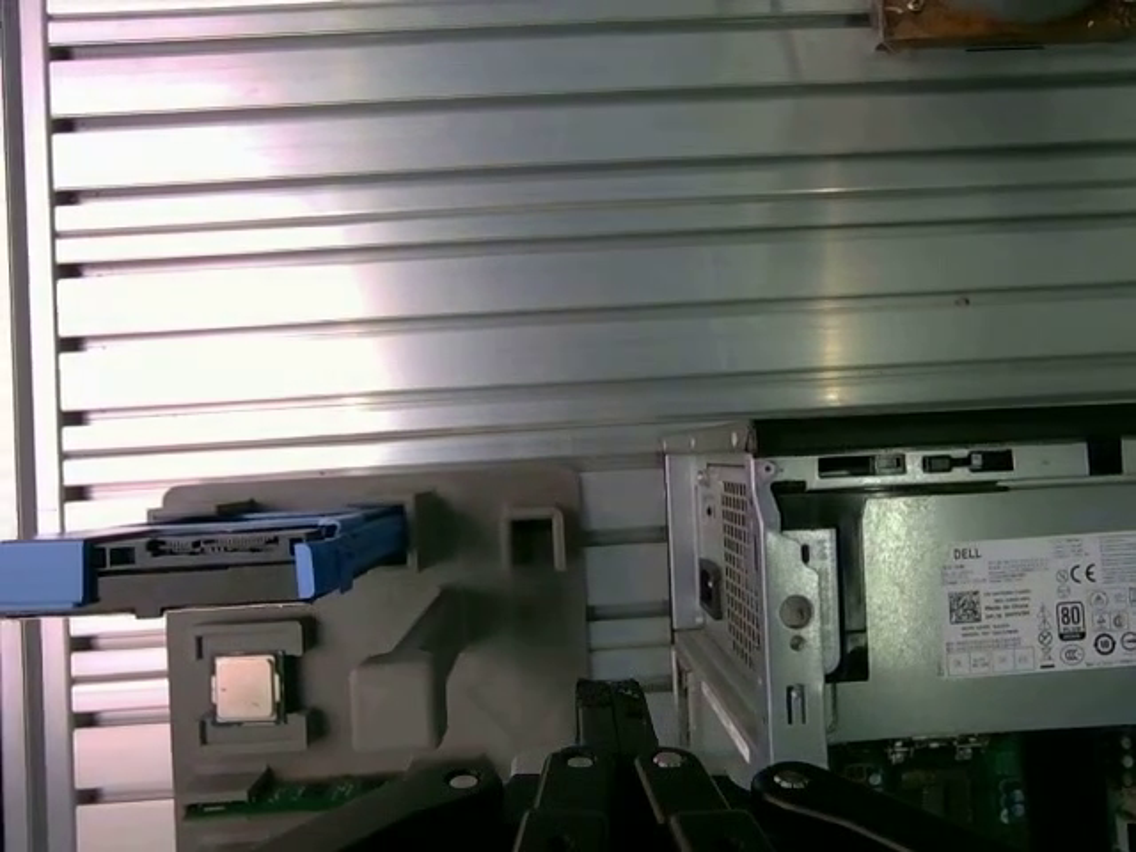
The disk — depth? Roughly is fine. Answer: 22cm
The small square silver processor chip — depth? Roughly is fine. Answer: 35cm
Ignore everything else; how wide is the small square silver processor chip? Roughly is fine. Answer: 3cm
